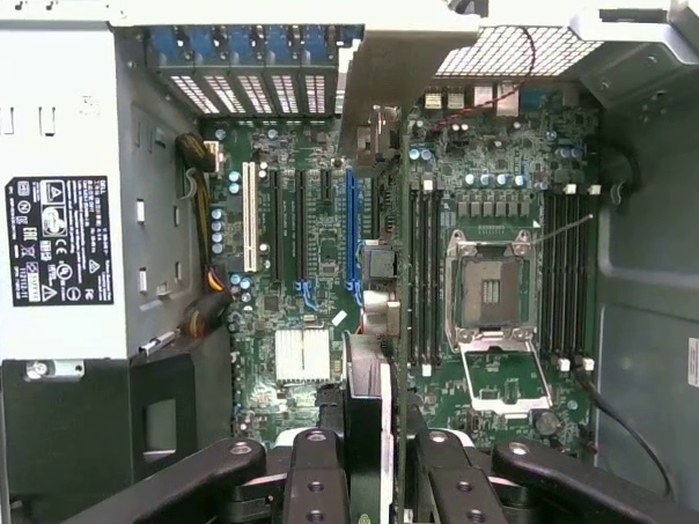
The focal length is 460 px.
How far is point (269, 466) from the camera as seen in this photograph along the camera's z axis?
0.341ft

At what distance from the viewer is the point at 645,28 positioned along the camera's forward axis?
245 mm

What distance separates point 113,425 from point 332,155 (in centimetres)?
24.7

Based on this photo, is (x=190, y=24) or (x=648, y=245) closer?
(x=190, y=24)

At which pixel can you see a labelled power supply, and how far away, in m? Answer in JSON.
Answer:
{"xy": [59, 241], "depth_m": 0.223}

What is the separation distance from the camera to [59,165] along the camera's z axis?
0.222 meters

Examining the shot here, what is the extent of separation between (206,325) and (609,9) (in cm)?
30.1

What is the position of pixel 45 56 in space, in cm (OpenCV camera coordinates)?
(-14.8, -10.0, 21.9)

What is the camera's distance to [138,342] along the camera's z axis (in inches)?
9.53

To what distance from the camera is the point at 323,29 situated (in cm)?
24.5

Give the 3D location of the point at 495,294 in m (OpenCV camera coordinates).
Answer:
(0.122, 0.027, 0.382)

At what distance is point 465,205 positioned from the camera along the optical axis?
374 millimetres

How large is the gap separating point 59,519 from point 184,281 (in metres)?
0.157

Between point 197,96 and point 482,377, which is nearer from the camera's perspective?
point 197,96

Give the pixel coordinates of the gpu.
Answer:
[370, 391]

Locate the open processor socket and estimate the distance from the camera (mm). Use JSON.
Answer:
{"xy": [488, 290], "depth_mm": 381}

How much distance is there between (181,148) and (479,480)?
0.281m

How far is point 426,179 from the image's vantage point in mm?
368

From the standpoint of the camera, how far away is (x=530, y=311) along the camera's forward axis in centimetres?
38.4
